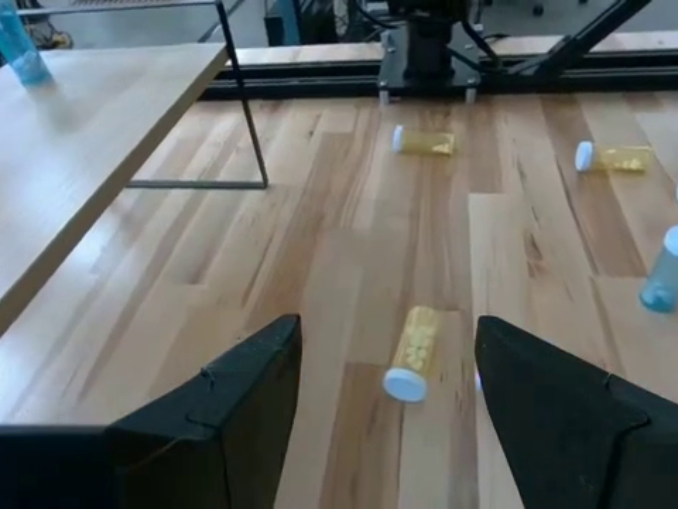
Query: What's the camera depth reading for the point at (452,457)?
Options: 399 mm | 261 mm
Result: 261 mm
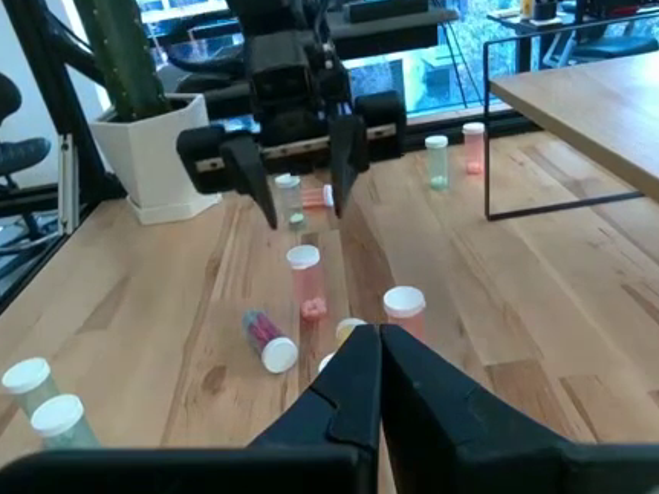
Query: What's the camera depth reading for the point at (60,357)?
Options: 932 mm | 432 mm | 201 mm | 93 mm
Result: 432 mm
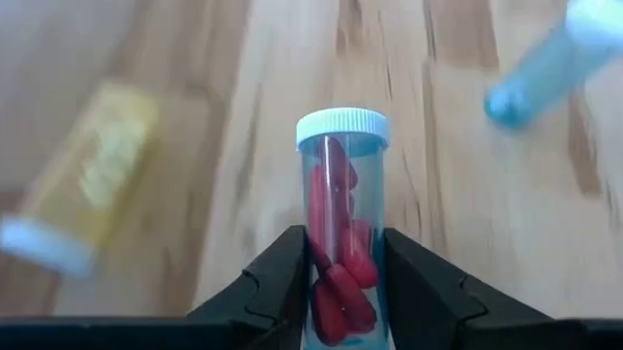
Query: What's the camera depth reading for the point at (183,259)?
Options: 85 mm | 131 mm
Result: 131 mm
